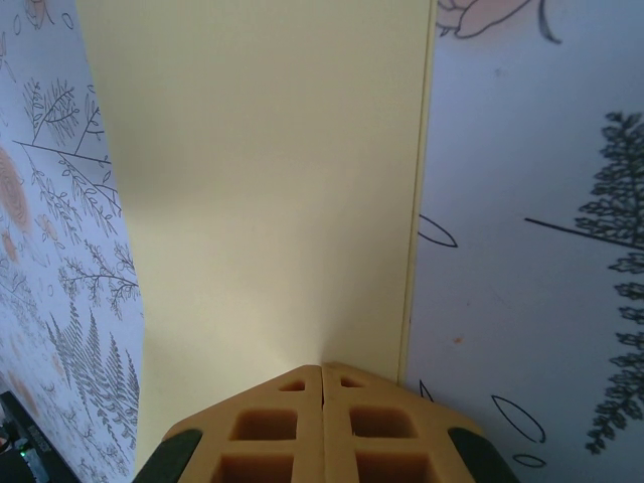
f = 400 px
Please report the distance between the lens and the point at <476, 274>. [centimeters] 6.3 cm
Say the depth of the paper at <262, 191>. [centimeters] 8.6 cm
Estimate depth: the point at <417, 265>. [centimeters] 6.9 cm
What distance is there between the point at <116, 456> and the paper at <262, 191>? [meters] 0.236 m
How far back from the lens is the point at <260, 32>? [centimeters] 7.4 cm
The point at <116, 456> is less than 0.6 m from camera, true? yes
